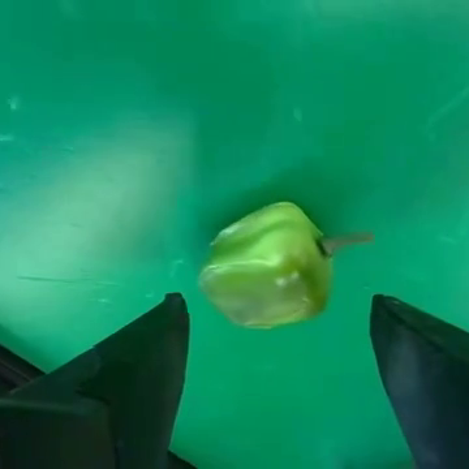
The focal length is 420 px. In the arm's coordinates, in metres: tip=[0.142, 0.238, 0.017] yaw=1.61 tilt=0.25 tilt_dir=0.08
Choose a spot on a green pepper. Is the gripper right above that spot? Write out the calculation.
Green pepper: at (267, 265)
Spot straight below the gripper: (282, 312)
Offset right in the image ≈ -0.003 m
Offset up in the image ≈ 0.014 m
Image right, in the arm's axes = (cos(yaw), sin(yaw)) = (cos(1.61), sin(1.61)) = (-0.039, 0.999)
Image up, in the arm's axes = (-sin(yaw), cos(yaw)) = (-0.999, -0.039)
Move = offset right · image right + offset up · image up = -0.003 · (-0.039, 0.999) + 0.014 · (-0.999, -0.039) = (-0.014, -0.004) m
Target = tip + move = (0.142, 0.238) + (-0.014, -0.004) = (0.128, 0.234) m
Length of the move = √((-0.014)² + (-0.004)²) = 0.015 m
Lined up (within 0.02 m)? 0.015 < 0.02, so yes
